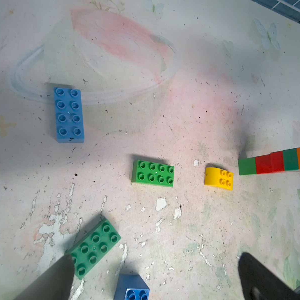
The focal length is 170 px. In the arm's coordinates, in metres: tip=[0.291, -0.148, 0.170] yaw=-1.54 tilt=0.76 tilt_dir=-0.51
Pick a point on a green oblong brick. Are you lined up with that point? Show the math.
Green oblong brick: at (152, 172)
Spot straight below the gripper: (108, 218)
Error right in the picture ~ 0.062 m
Error up in the picture ~ 0.059 m
Picture right, in the arm's axes = (cos(yaw), sin(yaw)) = (cos(-1.54), sin(-1.54)) = (0.031, -1.000)
Picture up, in the arm's axes = (-sin(yaw), cos(yaw)) = (1.000, 0.031)
Move = error right * picture right + error up * picture up = 0.062 * (0.031, -1.000) + 0.059 * (1.000, 0.031) = (0.061, -0.060) m
Goal = tip + move = (0.291, -0.148) + (0.061, -0.060) = (0.352, -0.208) m
Length of the move = sqrt(0.061**2 + (-0.060)**2) = 0.086 m
Lined up (within 0.02 m)? 0.086 >= 0.02, so no
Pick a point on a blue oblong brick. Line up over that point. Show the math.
Blue oblong brick: at (69, 115)
Spot straight below the gripper: (108, 218)
Error right in the picture ~ -0.055 m
Error up in the picture ~ 0.125 m
Picture right, in the arm's axes = (cos(yaw), sin(yaw)) = (cos(-1.54), sin(-1.54)) = (0.031, -1.000)
Picture up, in the arm's axes = (-sin(yaw), cos(yaw)) = (1.000, 0.031)
Move = error right * picture right + error up * picture up = -0.055 * (0.031, -1.000) + 0.125 * (1.000, 0.031) = (0.123, 0.059) m
Goal = tip + move = (0.291, -0.148) + (0.123, 0.059) = (0.414, -0.089) m
Length of the move = sqrt(0.123**2 + 0.059**2) = 0.136 m
Already lined up (within 0.02 m)? 0.136 >= 0.02, so no
